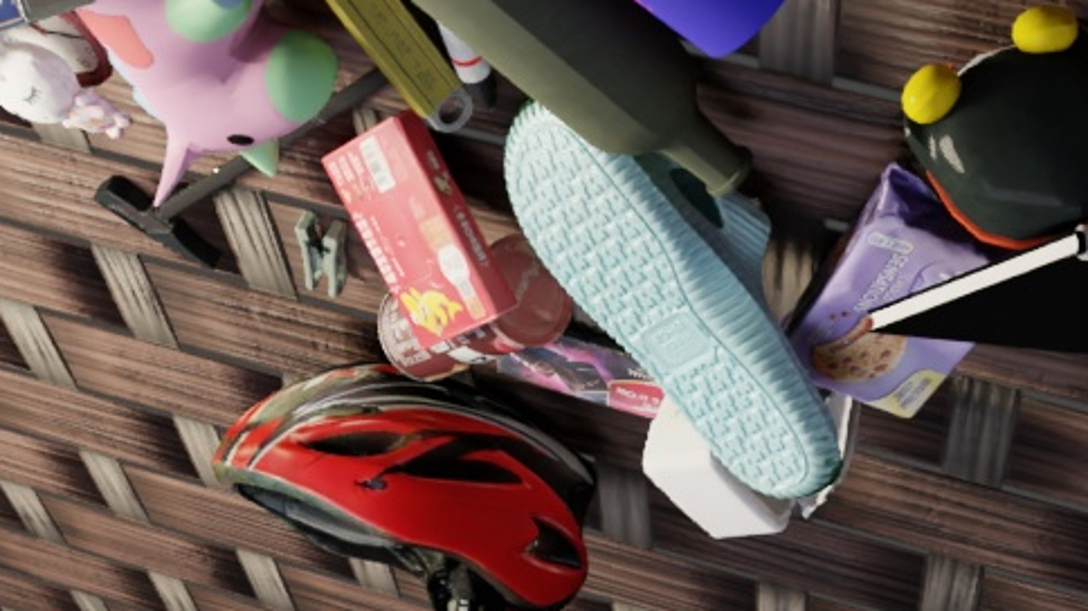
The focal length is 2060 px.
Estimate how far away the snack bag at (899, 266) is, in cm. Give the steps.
Edge pixels: (935, 196), (819, 386)
True size: about 12.3 cm
Size in the image = sqrt((935 - 819)^2 + (386 - 196)^2) = 223 px
Depth = focal length * true size / size in the image = 2060 * 12.3 / 223 = 113.6 cm
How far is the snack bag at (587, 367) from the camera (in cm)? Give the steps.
Edge pixels: (497, 358), (660, 407)
True size: about 11.3 cm
Size in the image = sqrt((660 - 497)^2 + (407 - 358)^2) = 170 px
Depth = focal length * true size / size in the image = 2060 * 11.3 / 170 = 136.9 cm
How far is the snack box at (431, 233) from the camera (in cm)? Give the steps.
Edge pixels: (365, 129), (472, 332)
True size: about 13.7 cm
Size in the image = sqrt((472 - 365)^2 + (332 - 129)^2) = 229 px
Depth = focal length * true size / size in the image = 2060 * 13.7 / 229 = 123.2 cm
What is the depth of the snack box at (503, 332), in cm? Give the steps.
Edge pixels: (388, 361), (552, 275)
True size: about 11.7 cm
Size in the image = sqrt((552 - 388)^2 + (361 - 275)^2) = 185 px
Depth = focal length * true size / size in the image = 2060 * 11.7 / 185 = 130.3 cm
